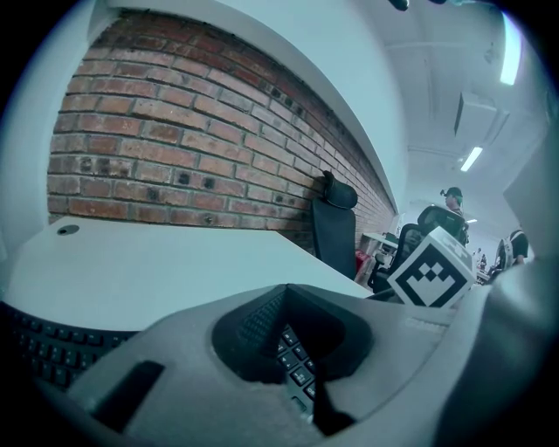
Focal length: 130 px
From the camera's viewpoint, the farther of pixel (305, 102) and pixel (174, 139) is pixel (305, 102).
The depth of pixel (248, 259) is 12.4 inches.
Pixel (286, 194) and pixel (371, 150) differ in depth, and the closer of them is pixel (286, 194).
Looking at pixel (222, 278) and pixel (271, 225), the one further back is pixel (271, 225).
